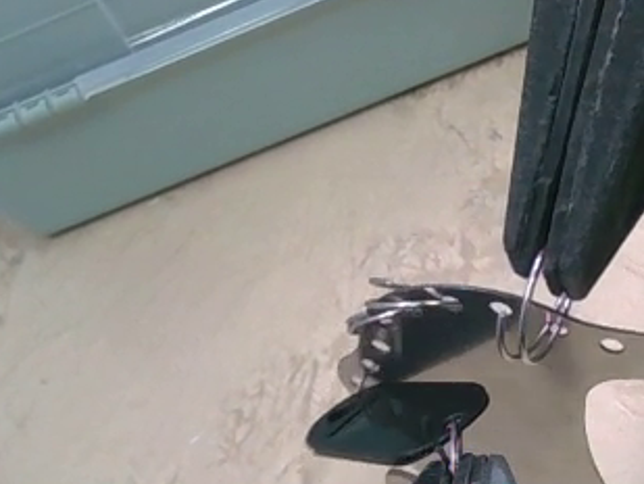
does the spot at x=390, y=9 sit further than 0.9 metres away from the lens
=> No.
The spot at x=109, y=253 is how far from the spot at x=307, y=336? Answer in meters. Reply in plain English.
=> The spot at x=109, y=253 lies at a distance from the spot at x=307, y=336 of about 0.184 metres.
depth of the spot at x=299, y=159
Answer in meters. Reply in plain English.
=> As far as I can tell, the spot at x=299, y=159 is 0.635 metres from the camera.
Please tell me the depth of the spot at x=109, y=253 as seen from the camera. Answer in meters. Reply in plain English.
=> The camera is separated from the spot at x=109, y=253 by 0.651 metres.
Could you estimate how far the spot at x=307, y=336 is from the camera? Answer in meters. Reply in plain English.
=> In this image, the depth of the spot at x=307, y=336 is roughly 0.531 metres.
Let me know the depth of the spot at x=3, y=480. Answer in meters. Reply in plain English.
=> In camera coordinates, the spot at x=3, y=480 has a depth of 0.557 metres.
Tell me the distance from the viewpoint to the spot at x=140, y=353. Answer in meters. Reply in plain English.
=> In this image, the depth of the spot at x=140, y=353 is roughly 0.578 metres.
From the spot at x=140, y=353, how far is the spot at x=390, y=9? Answer in meters. Reply in plain English.
=> The straight-line distance between the spot at x=140, y=353 and the spot at x=390, y=9 is 0.260 metres.
